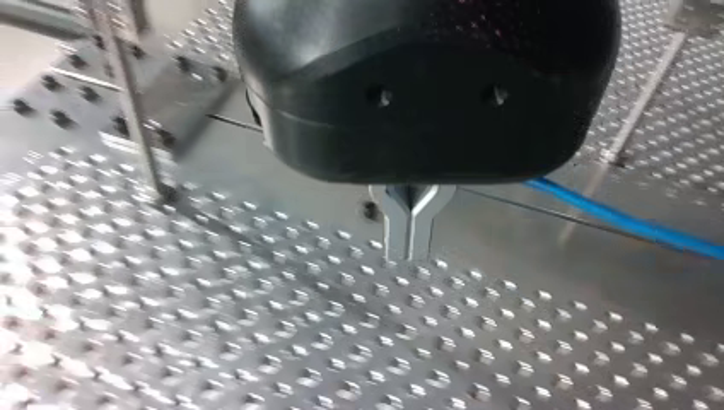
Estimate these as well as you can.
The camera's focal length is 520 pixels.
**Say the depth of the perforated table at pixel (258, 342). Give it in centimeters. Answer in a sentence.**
Relative to the camera, the perforated table at pixel (258, 342) sits at a depth of 26.0 centimetres.

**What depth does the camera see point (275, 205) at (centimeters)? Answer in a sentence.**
The estimated depth of point (275, 205) from the camera is 31.9 centimetres.

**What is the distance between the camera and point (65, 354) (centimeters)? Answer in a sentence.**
The camera sees point (65, 354) at a depth of 24.3 centimetres.

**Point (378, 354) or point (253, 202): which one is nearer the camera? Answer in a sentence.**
From the camera's viewpoint, the closer of point (378, 354) and point (253, 202) is point (378, 354).

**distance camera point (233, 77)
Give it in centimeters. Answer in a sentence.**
From where the picture was taken, point (233, 77) is about 39.6 centimetres away.

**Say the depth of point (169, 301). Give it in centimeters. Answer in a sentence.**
The range from the camera to point (169, 301) is 26.8 centimetres.

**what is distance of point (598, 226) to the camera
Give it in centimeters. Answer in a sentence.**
The scene depth at point (598, 226) is 33.9 centimetres.

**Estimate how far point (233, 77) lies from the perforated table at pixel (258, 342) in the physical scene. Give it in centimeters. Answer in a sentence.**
Point (233, 77) lies at a distance from the perforated table at pixel (258, 342) of about 22.3 centimetres.

